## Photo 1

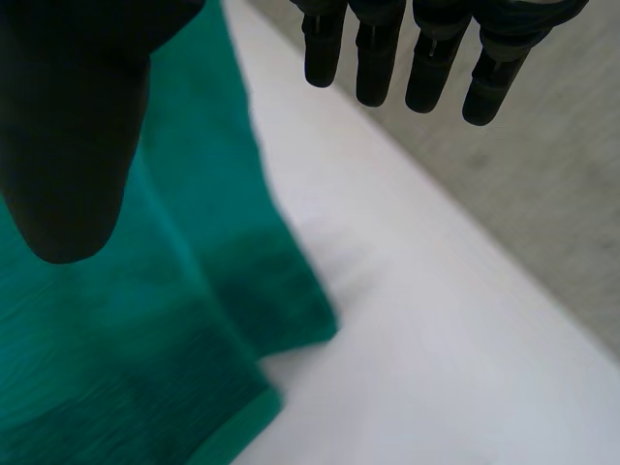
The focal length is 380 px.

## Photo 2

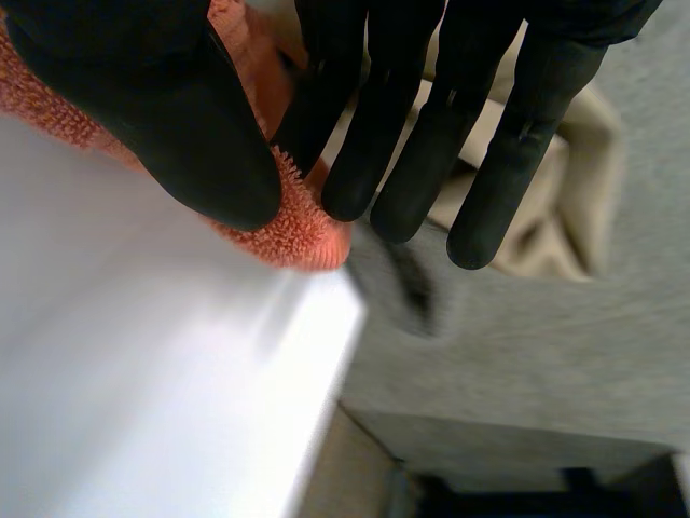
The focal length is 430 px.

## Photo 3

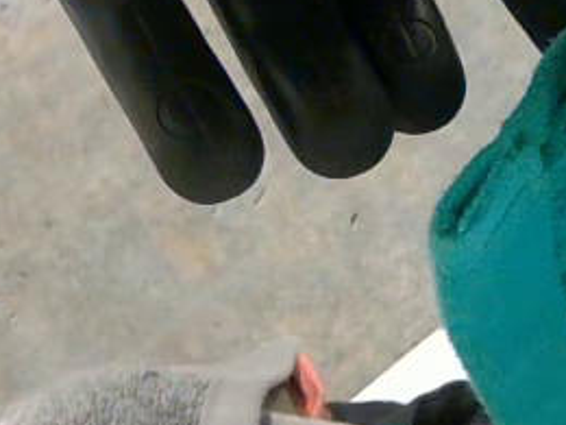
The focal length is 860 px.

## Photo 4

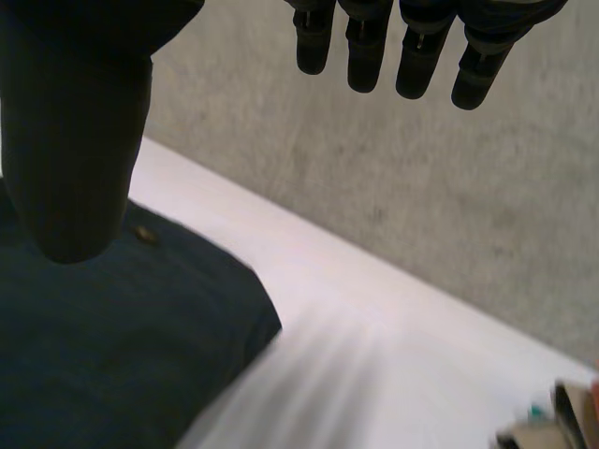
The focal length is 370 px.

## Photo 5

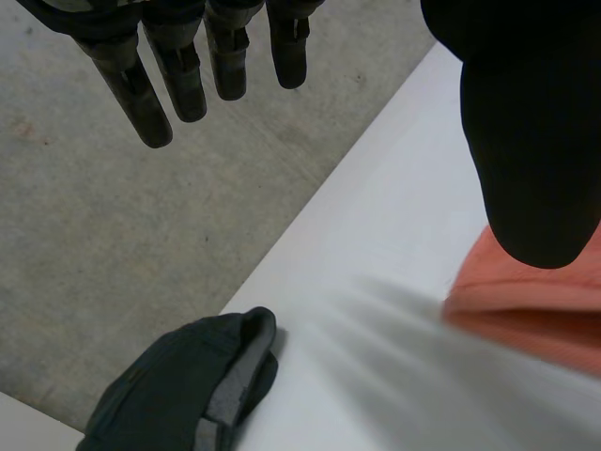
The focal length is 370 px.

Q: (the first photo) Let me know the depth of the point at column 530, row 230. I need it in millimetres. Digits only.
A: 560
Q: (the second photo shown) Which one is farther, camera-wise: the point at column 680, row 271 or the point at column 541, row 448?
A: point at column 541, row 448
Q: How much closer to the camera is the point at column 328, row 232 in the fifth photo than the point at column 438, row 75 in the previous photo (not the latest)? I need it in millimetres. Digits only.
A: 79
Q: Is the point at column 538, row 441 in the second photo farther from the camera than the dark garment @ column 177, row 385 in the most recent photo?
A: Yes.
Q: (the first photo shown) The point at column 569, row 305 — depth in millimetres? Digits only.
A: 557
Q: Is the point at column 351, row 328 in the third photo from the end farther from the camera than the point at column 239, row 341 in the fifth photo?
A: Yes.
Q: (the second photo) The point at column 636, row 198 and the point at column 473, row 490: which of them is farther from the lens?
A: point at column 473, row 490
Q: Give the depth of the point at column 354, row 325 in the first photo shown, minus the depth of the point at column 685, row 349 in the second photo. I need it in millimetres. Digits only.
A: -485
